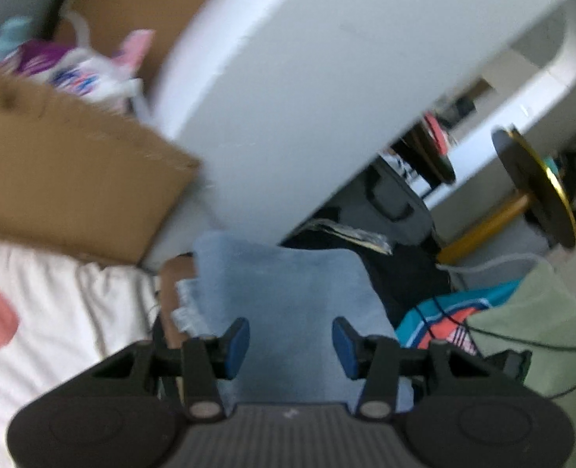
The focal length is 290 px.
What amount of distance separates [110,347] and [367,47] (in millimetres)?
426

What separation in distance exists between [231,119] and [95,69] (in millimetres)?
180

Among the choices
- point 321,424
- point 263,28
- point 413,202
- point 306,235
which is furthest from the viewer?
point 413,202

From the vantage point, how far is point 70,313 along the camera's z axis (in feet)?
0.83

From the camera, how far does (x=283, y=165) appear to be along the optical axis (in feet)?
1.17

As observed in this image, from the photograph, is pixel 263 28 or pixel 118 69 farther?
pixel 118 69

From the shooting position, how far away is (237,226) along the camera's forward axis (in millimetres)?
422

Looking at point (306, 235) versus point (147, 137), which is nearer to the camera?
point (147, 137)

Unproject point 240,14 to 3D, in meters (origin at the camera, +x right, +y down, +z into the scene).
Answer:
(-0.054, -0.250, 0.256)

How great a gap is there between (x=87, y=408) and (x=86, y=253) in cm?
35.3

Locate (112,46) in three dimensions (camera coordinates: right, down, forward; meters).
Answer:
(-0.333, -0.363, 0.390)

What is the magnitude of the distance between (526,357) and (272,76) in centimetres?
40.2

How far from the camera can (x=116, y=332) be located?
27.7cm

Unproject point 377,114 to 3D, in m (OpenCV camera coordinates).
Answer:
(0.111, -0.150, 0.329)

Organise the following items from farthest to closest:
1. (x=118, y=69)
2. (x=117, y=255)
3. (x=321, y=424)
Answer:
1. (x=117, y=255)
2. (x=118, y=69)
3. (x=321, y=424)

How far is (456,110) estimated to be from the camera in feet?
7.96

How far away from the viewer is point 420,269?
1.912 ft

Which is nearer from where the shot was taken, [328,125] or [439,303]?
[328,125]

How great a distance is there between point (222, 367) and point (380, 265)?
569 mm

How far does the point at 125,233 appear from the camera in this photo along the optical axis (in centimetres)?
31.8

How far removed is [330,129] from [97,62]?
11.52 inches

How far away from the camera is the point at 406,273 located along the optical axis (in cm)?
58.3

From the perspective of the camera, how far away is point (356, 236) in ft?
2.17
